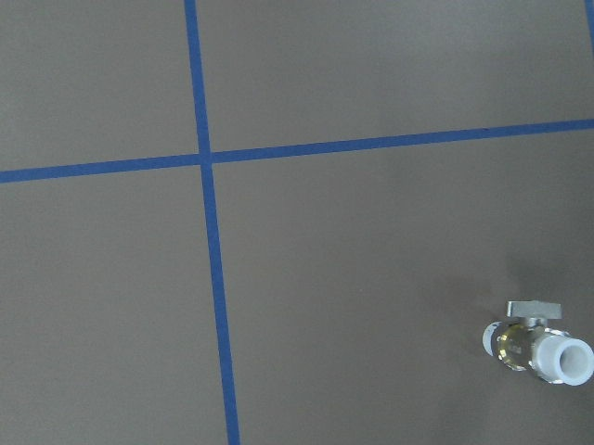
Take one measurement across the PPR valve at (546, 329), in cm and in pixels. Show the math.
True span ≈ 6.3 cm
Edge pixels: (531, 373), (556, 303)
Apparent span = √((556 - 531)² + (373 - 303)²) = 74 px
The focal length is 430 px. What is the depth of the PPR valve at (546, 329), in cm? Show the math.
Depth = focal length × true span / apparent span = 430 × 6.3 / 74 = 36.6 cm
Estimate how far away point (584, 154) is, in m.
0.43
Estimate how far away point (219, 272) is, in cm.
38.0
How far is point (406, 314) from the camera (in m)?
0.40
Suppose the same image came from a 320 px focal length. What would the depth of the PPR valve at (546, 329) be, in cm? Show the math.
Depth = focal length × true span / apparent span = 320 × 6.3 / 74 = 27.2 cm
